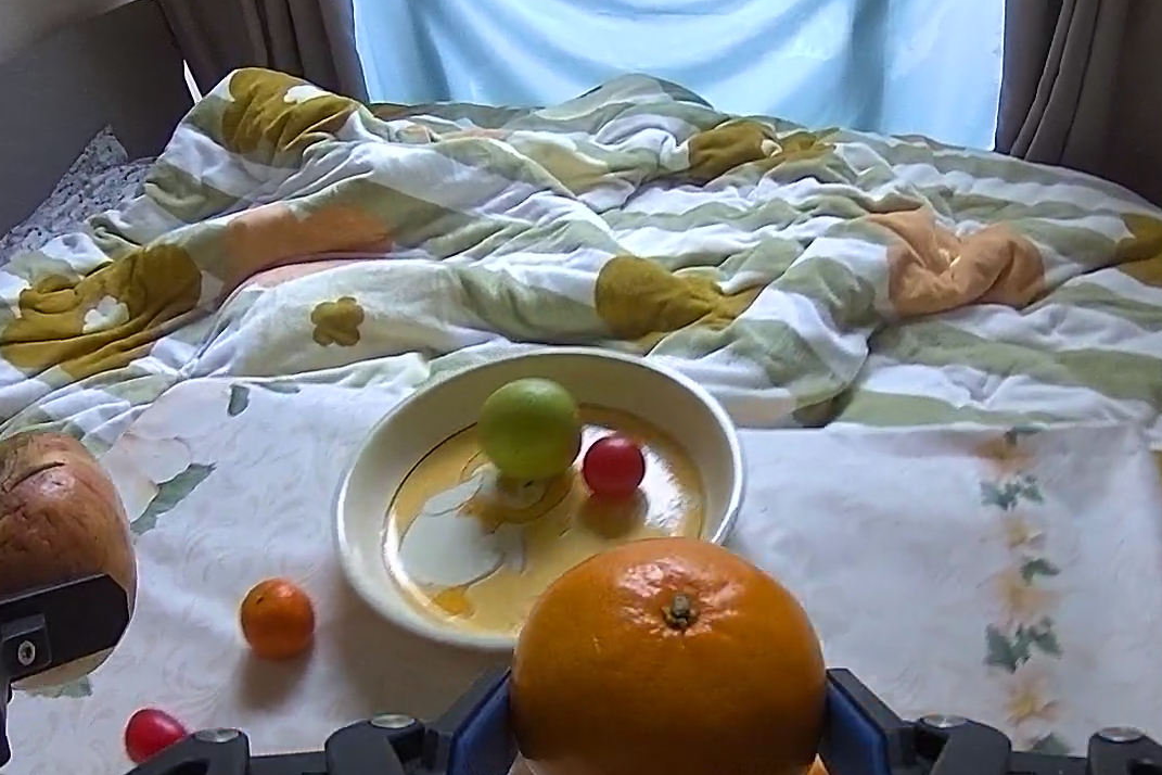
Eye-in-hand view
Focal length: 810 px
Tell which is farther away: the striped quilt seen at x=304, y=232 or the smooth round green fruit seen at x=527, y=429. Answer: The striped quilt.
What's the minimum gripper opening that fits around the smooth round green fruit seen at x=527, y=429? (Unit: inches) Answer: 2.0 in.
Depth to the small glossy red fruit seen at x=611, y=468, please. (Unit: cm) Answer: 38.4 cm.
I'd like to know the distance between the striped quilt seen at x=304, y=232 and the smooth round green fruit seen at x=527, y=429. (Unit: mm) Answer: 738 mm.
